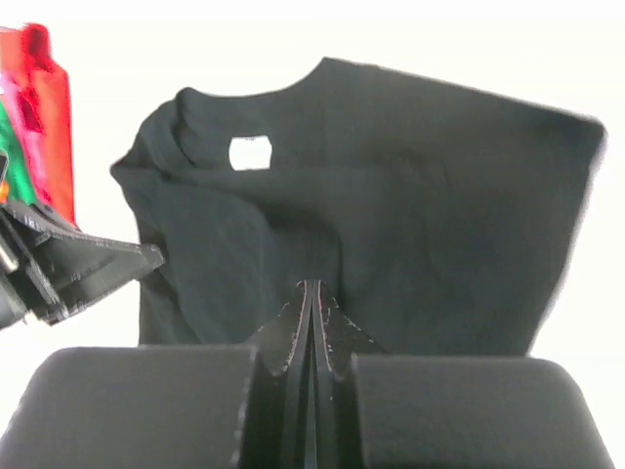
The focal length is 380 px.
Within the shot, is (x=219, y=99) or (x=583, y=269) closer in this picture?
(x=583, y=269)

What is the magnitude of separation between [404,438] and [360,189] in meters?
0.179

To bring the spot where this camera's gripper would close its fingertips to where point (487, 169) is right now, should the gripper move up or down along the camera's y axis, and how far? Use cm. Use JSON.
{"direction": "up", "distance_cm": 5.1}

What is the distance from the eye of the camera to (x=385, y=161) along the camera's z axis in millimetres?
196

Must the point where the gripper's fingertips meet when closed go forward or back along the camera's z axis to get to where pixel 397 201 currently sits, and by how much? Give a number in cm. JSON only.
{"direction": "forward", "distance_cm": 4.3}

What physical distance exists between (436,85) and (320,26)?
0.091 metres

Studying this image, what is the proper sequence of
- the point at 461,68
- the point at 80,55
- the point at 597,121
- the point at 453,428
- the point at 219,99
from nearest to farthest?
the point at 453,428 → the point at 597,121 → the point at 461,68 → the point at 219,99 → the point at 80,55

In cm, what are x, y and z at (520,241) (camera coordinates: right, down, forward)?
(9.0, -0.1, 16.8)

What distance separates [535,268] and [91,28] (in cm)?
49.2

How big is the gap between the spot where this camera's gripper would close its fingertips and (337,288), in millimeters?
64

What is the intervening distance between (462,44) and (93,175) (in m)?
0.433

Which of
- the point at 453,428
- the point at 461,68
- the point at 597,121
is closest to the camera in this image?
the point at 453,428

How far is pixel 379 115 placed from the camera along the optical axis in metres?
0.196

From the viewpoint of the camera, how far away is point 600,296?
0.160m

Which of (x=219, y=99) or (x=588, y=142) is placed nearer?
(x=588, y=142)

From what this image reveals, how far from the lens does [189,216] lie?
0.915 feet

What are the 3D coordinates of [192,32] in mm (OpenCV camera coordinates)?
(-101, -172, 304)

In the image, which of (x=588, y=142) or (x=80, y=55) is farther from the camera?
(x=80, y=55)

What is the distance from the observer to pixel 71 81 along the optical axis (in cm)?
45.8

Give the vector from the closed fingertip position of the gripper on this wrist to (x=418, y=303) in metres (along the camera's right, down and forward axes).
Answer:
(0.053, 0.013, 0.044)

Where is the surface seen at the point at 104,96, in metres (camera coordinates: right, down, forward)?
(-0.235, -0.163, 0.412)

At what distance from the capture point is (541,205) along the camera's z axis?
16.2 cm

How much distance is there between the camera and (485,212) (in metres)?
0.174

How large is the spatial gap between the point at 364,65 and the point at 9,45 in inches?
19.23

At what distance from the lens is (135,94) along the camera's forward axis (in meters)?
0.368

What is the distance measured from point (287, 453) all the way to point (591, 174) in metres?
0.160

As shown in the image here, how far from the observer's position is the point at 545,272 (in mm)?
165
